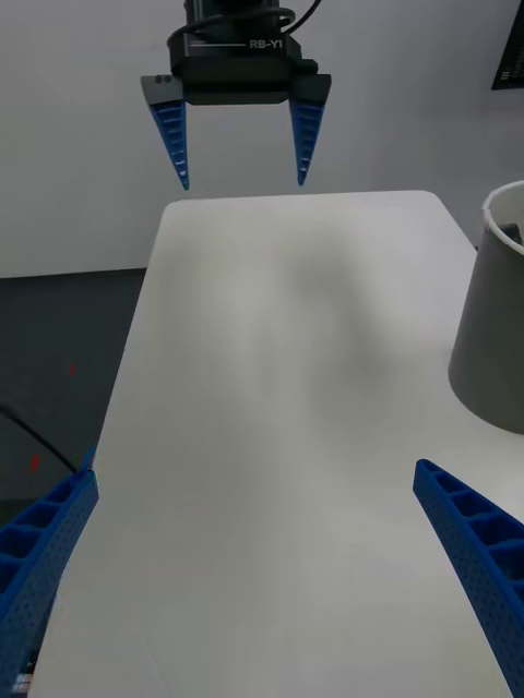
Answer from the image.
Query: the depth at the point at [156, 629]?
[A] 0.6 m
[B] 0.4 m
Result: B
Query: depth from camera for the point at [21, 311]
[A] 3.0 m
[B] 1.9 m
[C] 4.8 m
Result: B
Query: How far away from the viewer does the point at [247, 541] sit?
[A] 0.2 m
[B] 0.4 m
Result: B
Query: Compute the depth of the point at [146, 646] in camera coordinates.
[A] 0.1 m
[B] 0.2 m
[C] 0.4 m
Result: C
Query: distance camera the point at [435, 85]
[A] 1.6 m
[B] 10.3 m
[C] 3.0 m
[D] 5.5 m
Result: A
